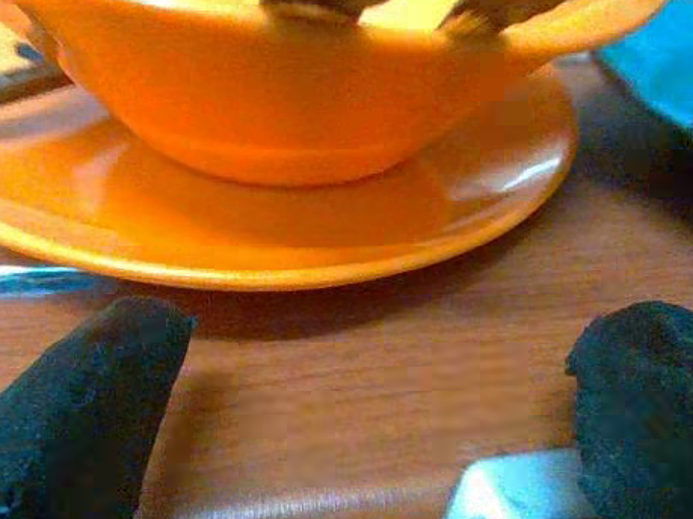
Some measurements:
Q1. please estimate depth for the bowl seen at 245,58
Reply in plain English.
A1. The bowl seen at 245,58 sits 9.9 cm from the camera.

Q2. is point 332,141 closer than 8 cm to the camera
A2. No

Q3. What's the camera's distance to point 224,463? Reply in plain English.
A3. Point 224,463 appears at a camera distance of 10.6 cm.

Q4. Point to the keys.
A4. I'd need a view that shows the keys, and this one doesn't.

